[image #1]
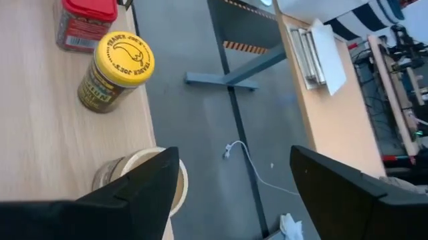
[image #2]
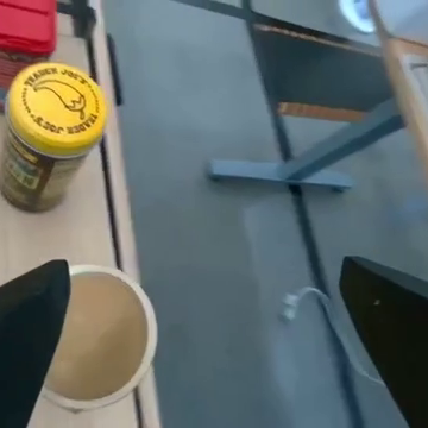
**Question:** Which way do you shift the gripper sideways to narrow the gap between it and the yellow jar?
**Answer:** Left

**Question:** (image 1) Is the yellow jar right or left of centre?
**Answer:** Left

